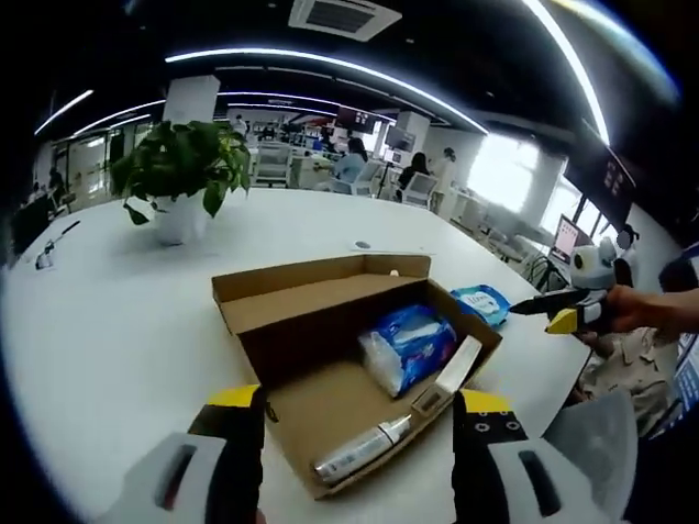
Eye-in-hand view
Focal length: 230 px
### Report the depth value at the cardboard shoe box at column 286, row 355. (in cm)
23.7 centimeters

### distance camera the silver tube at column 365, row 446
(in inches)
6.4 inches

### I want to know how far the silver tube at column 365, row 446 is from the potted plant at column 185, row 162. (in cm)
49.9 centimeters

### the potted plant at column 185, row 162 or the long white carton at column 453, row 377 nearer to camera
the long white carton

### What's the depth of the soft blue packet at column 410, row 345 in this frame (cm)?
26.5 centimeters

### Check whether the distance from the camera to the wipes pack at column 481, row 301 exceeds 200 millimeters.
yes

